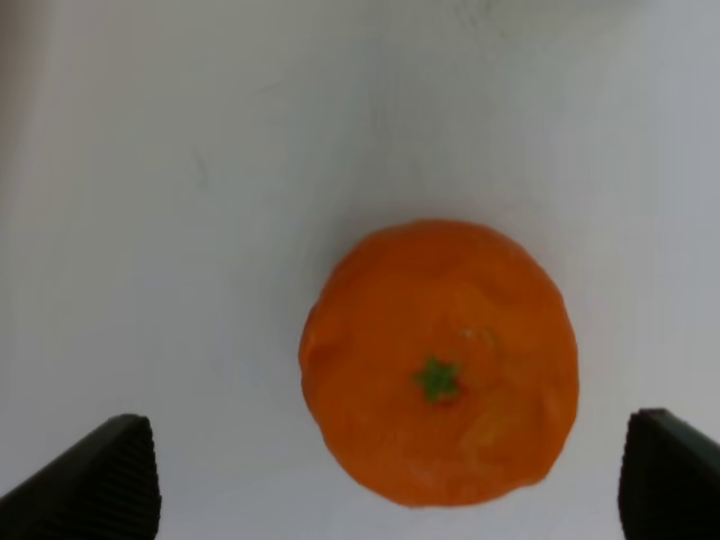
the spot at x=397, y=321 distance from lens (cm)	15
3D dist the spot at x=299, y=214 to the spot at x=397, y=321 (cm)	5
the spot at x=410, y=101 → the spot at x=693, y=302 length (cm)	9
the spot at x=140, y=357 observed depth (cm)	20
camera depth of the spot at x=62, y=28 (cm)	19
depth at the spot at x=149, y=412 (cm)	20
